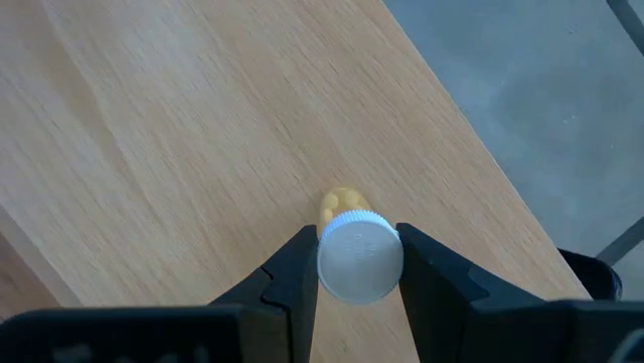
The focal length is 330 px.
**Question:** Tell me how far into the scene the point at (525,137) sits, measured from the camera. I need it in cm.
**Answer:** 120.1 cm

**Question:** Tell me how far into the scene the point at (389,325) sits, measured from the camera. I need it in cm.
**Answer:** 16.2 cm

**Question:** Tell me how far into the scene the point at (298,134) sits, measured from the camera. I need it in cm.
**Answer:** 15.7 cm

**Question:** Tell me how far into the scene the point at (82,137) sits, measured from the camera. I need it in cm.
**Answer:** 14.6 cm

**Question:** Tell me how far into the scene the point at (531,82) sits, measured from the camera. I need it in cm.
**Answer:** 120.7 cm

